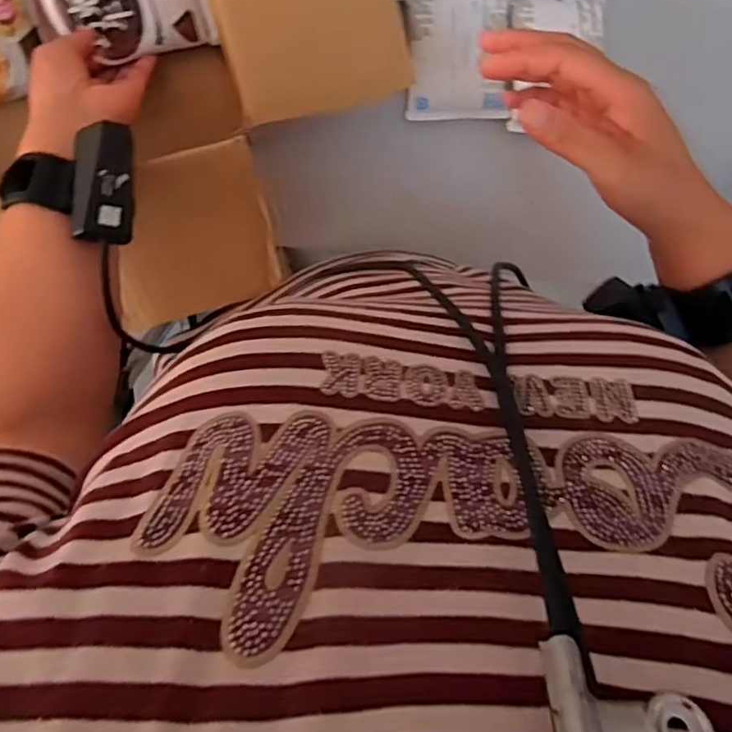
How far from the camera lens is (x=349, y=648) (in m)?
0.20

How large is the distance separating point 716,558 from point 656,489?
0.03 metres

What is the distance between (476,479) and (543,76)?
0.22m

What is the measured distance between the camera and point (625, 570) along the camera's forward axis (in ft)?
0.71

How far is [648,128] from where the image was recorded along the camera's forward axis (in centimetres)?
31.8

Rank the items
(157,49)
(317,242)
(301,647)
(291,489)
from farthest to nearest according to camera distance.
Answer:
(317,242) > (157,49) > (291,489) > (301,647)

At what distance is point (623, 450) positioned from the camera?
0.24 metres

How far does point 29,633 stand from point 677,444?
0.725ft

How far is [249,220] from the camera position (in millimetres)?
498

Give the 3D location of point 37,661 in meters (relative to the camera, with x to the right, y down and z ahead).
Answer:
(-0.088, 0.078, 0.193)

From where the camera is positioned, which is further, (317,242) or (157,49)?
(317,242)

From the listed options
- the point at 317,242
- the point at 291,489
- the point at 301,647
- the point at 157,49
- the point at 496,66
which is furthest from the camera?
the point at 317,242

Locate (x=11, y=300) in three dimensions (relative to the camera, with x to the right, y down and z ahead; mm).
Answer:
(-202, -39, 374)

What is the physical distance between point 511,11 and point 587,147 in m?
0.32

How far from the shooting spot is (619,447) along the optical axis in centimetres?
24.6

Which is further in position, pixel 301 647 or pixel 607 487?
pixel 607 487

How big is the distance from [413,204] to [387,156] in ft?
0.18

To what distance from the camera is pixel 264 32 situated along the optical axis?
0.45 m

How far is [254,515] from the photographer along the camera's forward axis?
21.8 cm

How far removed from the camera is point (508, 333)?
0.949ft

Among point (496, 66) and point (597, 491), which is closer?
point (597, 491)

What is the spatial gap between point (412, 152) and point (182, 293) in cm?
25.1

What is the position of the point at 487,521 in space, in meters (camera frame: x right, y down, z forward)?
(0.042, 0.051, 0.228)
